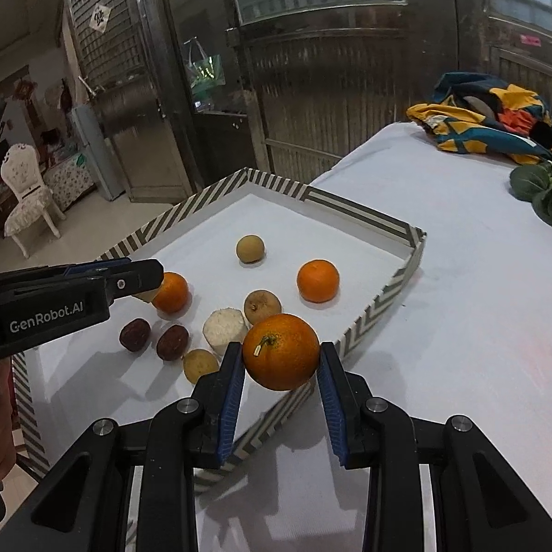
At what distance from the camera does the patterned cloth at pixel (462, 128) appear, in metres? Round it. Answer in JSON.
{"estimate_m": 0.35}
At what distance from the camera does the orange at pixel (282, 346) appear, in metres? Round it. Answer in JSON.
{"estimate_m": 0.11}
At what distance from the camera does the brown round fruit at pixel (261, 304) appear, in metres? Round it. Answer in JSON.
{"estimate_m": 0.19}
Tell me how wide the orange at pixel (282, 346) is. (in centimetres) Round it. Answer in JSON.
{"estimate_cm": 3}
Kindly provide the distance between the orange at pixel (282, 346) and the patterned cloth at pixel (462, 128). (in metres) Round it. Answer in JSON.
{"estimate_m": 0.47}
